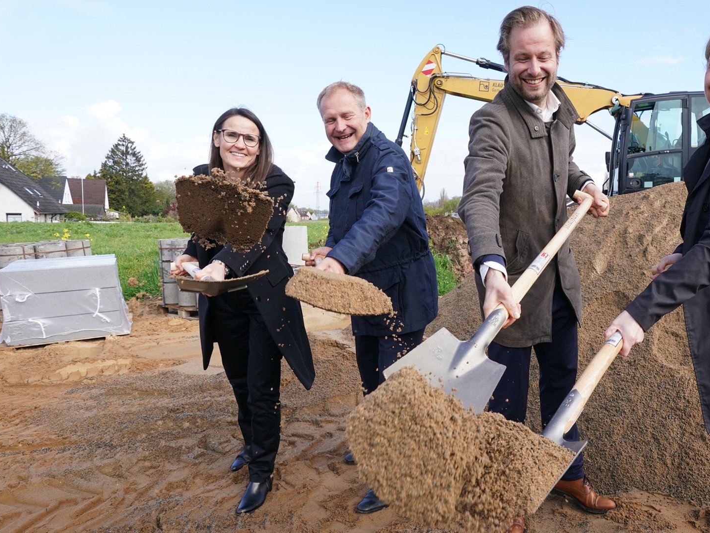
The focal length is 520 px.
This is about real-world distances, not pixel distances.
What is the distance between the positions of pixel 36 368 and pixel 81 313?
0.79 metres

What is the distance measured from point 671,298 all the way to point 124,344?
19.3 feet

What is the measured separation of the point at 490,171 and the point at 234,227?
122 centimetres

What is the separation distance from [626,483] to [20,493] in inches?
128

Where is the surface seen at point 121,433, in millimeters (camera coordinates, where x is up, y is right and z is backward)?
(-1172, -1635, -3815)

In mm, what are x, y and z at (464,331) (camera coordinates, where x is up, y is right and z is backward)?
(-551, 927, -4338)

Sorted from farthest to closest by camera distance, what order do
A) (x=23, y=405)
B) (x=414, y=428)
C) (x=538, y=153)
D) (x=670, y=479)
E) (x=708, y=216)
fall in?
(x=23, y=405)
(x=670, y=479)
(x=538, y=153)
(x=708, y=216)
(x=414, y=428)

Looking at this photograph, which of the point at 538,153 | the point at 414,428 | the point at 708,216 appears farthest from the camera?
the point at 538,153

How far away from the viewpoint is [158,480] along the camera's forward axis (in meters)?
3.08

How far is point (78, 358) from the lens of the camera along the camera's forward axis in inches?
223

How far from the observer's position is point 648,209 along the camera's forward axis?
13.8 ft

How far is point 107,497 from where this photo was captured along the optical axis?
293 centimetres

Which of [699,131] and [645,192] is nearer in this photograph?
[645,192]

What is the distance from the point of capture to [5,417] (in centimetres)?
433

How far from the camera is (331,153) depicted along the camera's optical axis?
2594mm

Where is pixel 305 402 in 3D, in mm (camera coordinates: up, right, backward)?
(-1061, -375, -4114)

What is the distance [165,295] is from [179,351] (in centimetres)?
171

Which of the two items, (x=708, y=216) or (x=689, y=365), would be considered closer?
(x=708, y=216)

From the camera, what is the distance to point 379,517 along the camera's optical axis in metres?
2.47

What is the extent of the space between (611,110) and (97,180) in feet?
168

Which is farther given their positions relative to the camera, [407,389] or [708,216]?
[708,216]

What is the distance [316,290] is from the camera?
1.82 m

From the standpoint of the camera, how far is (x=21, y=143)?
138 ft
